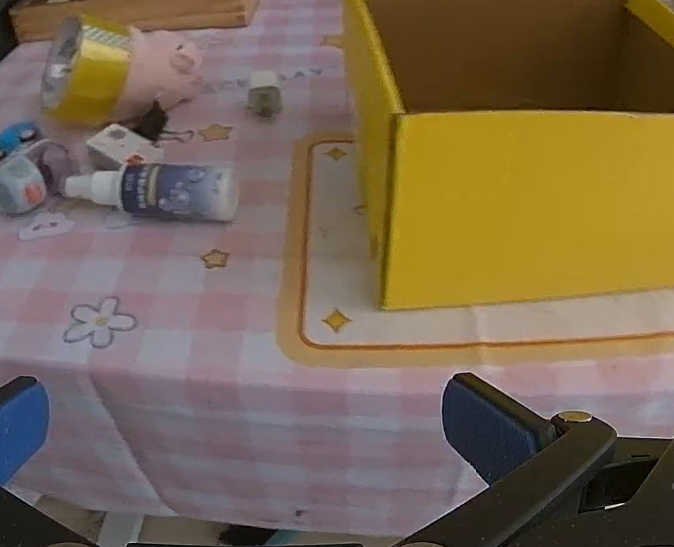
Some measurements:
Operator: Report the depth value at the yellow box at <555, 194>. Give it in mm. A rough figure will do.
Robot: 266 millimetres.
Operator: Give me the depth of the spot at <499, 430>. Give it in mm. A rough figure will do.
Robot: 109 millimetres.
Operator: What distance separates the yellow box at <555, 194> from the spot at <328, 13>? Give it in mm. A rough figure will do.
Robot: 445 millimetres.
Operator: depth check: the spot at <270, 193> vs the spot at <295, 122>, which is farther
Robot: The spot at <295, 122>.
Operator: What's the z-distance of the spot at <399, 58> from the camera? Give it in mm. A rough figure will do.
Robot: 429 millimetres.
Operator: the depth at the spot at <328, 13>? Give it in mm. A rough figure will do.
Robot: 621 millimetres.
